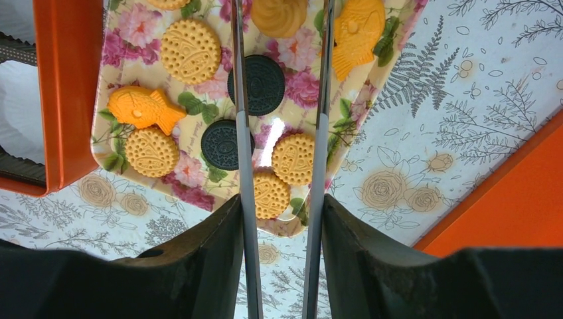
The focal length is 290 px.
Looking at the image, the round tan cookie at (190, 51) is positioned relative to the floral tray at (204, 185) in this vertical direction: up.
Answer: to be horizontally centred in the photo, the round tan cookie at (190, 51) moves right.
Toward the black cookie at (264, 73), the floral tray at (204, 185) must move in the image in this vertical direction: up.
